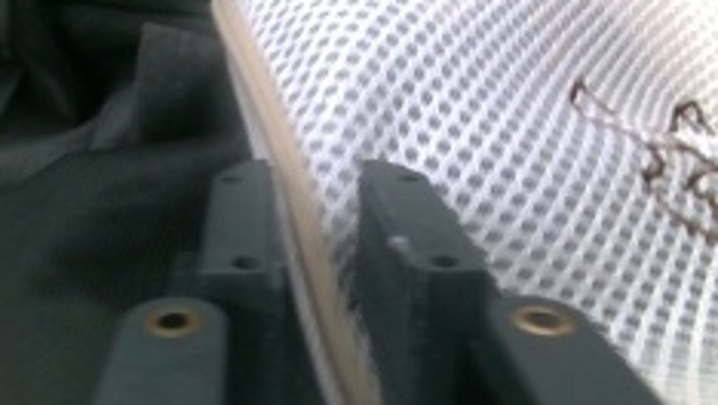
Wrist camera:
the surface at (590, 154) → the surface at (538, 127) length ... 1.6 cm
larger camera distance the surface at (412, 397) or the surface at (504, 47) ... the surface at (504, 47)
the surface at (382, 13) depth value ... 14.0 cm
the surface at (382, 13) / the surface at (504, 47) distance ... 3.4 cm
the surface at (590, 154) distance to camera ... 16.3 cm
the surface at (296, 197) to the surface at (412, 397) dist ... 3.9 cm
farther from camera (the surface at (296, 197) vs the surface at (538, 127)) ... the surface at (538, 127)
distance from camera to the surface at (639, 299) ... 14.4 cm
